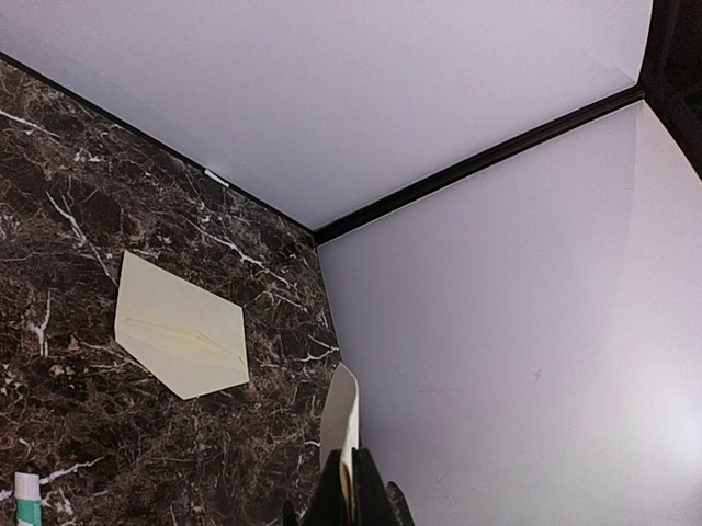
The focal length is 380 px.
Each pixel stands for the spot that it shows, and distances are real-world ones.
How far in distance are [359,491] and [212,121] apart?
62.5 cm

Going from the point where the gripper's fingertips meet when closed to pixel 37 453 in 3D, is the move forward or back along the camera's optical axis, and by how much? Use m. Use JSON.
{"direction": "forward", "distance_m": 0.141}

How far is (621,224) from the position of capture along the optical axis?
656 millimetres

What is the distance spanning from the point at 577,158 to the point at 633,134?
172mm

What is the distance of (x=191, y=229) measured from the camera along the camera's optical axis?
557 mm

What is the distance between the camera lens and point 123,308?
0.385 metres

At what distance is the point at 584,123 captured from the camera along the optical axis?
742 millimetres

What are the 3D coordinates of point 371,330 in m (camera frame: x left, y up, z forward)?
(-0.070, -0.157, 0.889)

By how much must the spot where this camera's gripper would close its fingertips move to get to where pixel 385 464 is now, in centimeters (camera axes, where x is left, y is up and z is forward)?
(-9.8, -40.2, 68.3)

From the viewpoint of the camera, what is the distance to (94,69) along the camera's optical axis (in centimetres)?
41.0

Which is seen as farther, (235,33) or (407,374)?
(407,374)

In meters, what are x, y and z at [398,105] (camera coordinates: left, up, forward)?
(-0.106, 0.296, 0.654)

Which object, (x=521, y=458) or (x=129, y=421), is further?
(x=521, y=458)

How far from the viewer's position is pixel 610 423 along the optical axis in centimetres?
56.8

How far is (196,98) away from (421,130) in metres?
0.445

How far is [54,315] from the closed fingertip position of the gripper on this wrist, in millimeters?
369

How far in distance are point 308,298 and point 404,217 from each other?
1.056ft

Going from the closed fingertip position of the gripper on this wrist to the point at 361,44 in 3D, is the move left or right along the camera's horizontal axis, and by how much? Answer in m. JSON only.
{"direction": "right", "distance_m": 0.028}

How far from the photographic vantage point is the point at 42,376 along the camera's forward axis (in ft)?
0.890

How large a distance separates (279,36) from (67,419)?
0.544 metres

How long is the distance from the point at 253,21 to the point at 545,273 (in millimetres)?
717

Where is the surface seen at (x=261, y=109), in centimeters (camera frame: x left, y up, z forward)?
(13.5, 26.1, 58.7)

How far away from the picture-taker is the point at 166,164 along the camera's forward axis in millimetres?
551

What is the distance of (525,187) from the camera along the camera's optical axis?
2.594ft

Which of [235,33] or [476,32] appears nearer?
[235,33]

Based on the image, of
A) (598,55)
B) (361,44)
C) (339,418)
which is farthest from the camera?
(598,55)

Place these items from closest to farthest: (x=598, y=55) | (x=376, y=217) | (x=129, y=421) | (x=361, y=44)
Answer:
1. (x=129, y=421)
2. (x=361, y=44)
3. (x=598, y=55)
4. (x=376, y=217)
